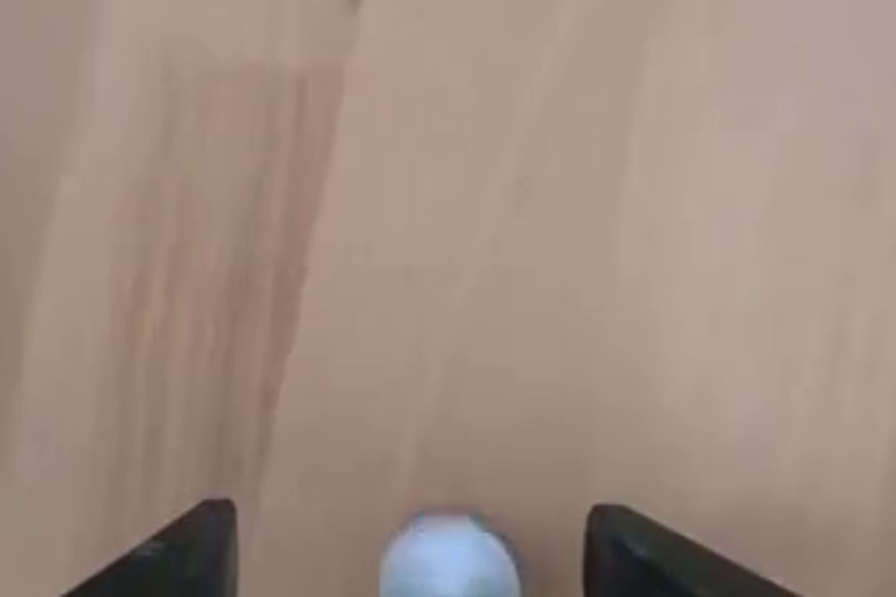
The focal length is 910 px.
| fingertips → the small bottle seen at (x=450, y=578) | 2.2 cm |
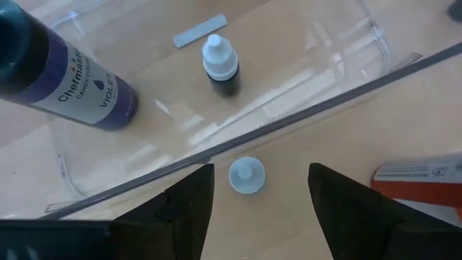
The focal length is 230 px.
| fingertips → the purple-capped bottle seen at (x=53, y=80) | 9.3 cm |
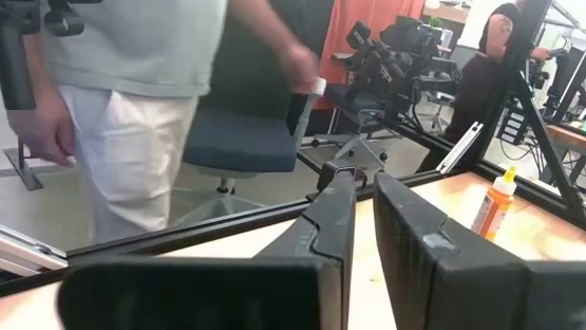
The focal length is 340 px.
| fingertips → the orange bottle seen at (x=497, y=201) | 39.5 cm |
